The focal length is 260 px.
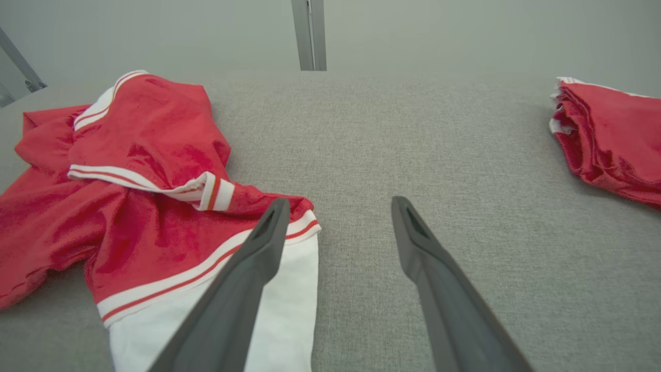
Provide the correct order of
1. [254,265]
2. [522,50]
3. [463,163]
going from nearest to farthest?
[254,265], [463,163], [522,50]

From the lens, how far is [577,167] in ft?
0.746

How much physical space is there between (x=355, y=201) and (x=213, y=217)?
0.371ft

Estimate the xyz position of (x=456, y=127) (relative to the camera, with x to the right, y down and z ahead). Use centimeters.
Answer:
(14.4, -6.4, 28.2)

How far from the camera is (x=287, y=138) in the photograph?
275mm

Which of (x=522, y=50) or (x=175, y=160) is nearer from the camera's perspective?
(x=175, y=160)

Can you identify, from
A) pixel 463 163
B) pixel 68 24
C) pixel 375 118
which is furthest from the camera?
pixel 68 24

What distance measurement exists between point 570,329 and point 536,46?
0.717m

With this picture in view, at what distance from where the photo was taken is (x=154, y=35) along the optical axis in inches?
27.90

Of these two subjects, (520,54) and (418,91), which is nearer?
(418,91)

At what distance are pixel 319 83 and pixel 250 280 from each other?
0.346m

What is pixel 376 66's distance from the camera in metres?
0.684

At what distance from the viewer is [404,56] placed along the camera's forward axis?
26.01 inches

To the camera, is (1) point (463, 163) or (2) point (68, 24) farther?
(2) point (68, 24)

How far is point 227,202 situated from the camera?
6.51 inches

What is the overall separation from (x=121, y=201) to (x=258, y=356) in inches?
5.76

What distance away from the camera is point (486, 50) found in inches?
24.53

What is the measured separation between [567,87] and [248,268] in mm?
364

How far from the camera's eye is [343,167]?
0.243 meters

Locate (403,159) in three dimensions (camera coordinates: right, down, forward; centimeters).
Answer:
(7.3, -2.5, 24.9)

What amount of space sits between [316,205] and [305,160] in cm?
5.5

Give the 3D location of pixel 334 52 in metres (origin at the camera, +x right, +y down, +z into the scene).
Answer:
(0.017, -0.357, 0.681)

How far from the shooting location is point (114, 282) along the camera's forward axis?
6.63 inches
